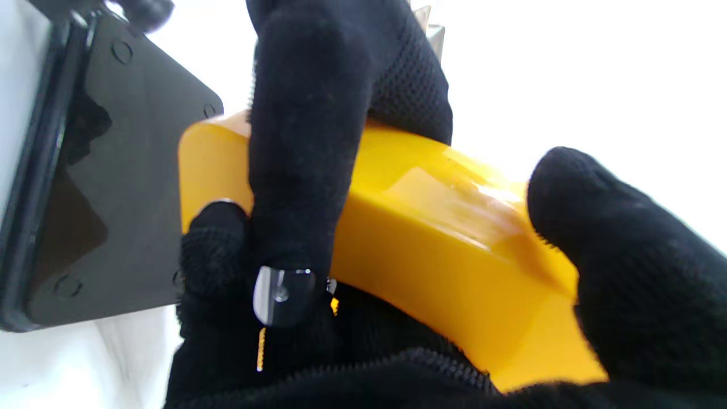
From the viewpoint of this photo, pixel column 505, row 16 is seventy-five centimetres away.
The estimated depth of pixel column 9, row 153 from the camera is fourteen centimetres.
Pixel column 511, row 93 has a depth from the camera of sixty-nine centimetres.
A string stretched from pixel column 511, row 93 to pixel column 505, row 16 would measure twenty-two centimetres.
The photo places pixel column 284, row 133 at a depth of seven centimetres.
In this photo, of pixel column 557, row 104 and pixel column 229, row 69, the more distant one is pixel column 557, row 104.
